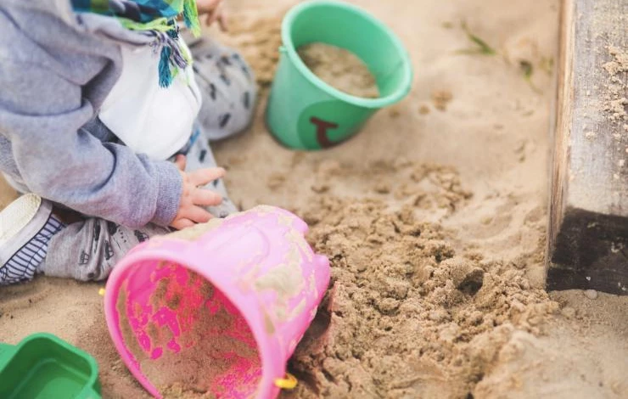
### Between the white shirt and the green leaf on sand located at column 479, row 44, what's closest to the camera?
The white shirt

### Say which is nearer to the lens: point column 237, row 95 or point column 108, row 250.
Point column 108, row 250

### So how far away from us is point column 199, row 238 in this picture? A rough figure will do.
92 centimeters

